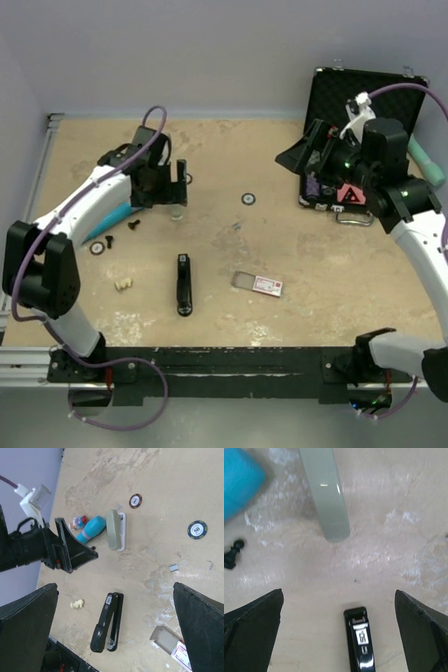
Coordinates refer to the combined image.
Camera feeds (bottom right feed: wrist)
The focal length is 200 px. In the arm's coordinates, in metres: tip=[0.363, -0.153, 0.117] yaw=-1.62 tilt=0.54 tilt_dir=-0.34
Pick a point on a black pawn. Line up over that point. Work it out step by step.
Black pawn: pixel (230, 557)
Where the gripper would land: (327, 552)
Gap right in the image: about -0.105 m
Gap up in the image: about 0.003 m
Image right, in the arm's axes = (cos(yaw), sin(yaw)) = (cos(-1.62), sin(-1.62)) = (-0.049, -0.999)
Image up, in the arm's axes = (-sin(yaw), cos(yaw)) = (0.999, -0.049)
Move = gap right * image right + gap up * image up = -0.105 * (-0.049, -0.999) + 0.003 * (0.999, -0.049) = (0.008, 0.105) m
Goal = tip + move = (0.363, -0.153) + (0.008, 0.105) = (0.371, -0.048) m
Length of the move = sqrt(0.008^2 + 0.105^2) = 0.105 m
Lined up before moving (within 0.02 m)? 0.105 >= 0.02, so no
